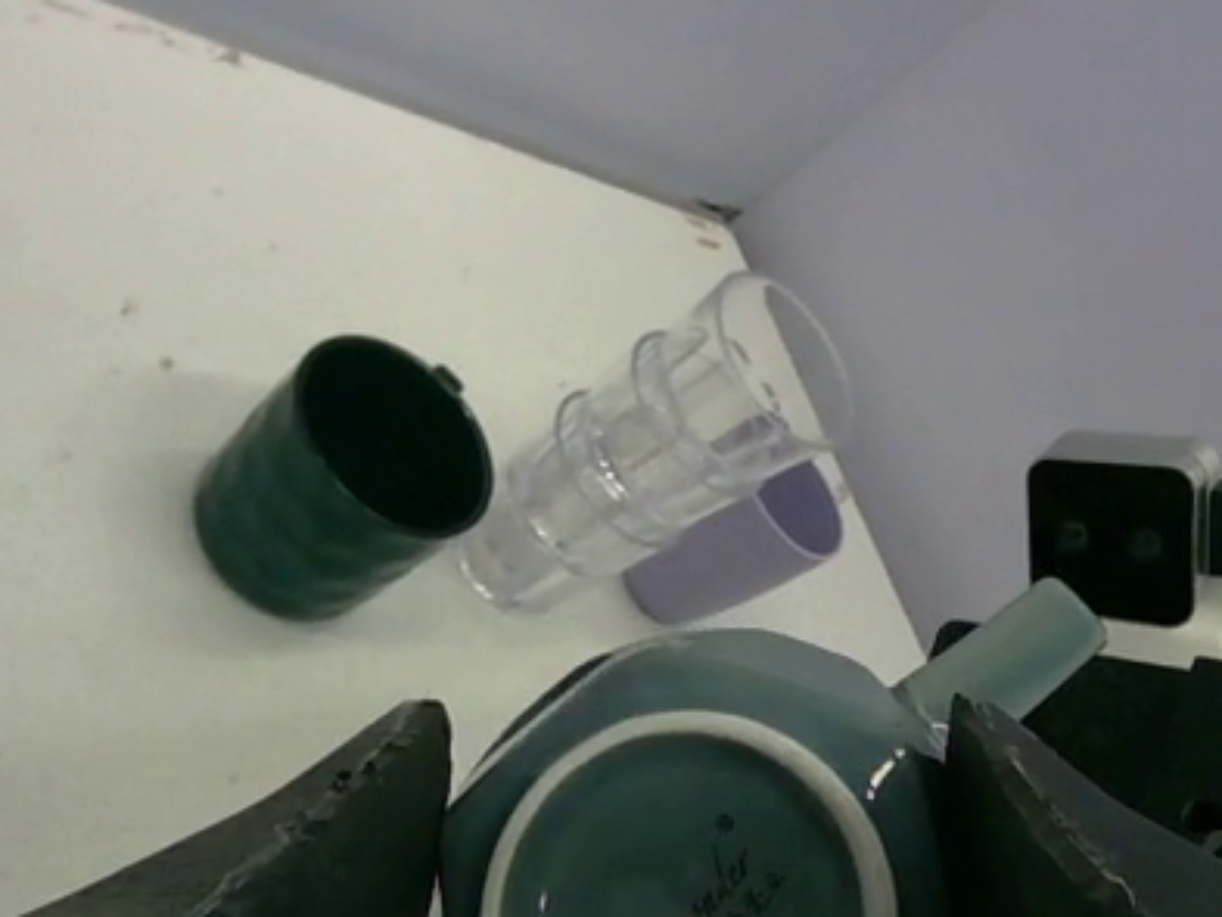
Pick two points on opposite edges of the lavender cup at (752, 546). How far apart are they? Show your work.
Actual size ≈ 12.2 cm
Endpoints: (644, 614), (835, 496)
Apparent size = sqrt((835 - 644)^2 + (614 - 496)^2) = 225 px
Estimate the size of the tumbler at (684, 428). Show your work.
Actual size ≈ 20.0 cm
Endpoints: (470, 577), (823, 333)
Apparent size = sqrt((823 - 470)^2 + (577 - 333)^2) = 429 px
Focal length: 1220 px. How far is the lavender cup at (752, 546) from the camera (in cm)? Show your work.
Distance = focal length * actual size / apparent size = 1220 * 12.2 / 225 = 66.2 cm
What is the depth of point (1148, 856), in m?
0.09
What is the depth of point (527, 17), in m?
0.74
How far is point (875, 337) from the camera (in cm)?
98.1
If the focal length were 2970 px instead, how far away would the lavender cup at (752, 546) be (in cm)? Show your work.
Distance = focal length * actual size / apparent size = 2970 * 12.2 / 225 = 161.0 cm
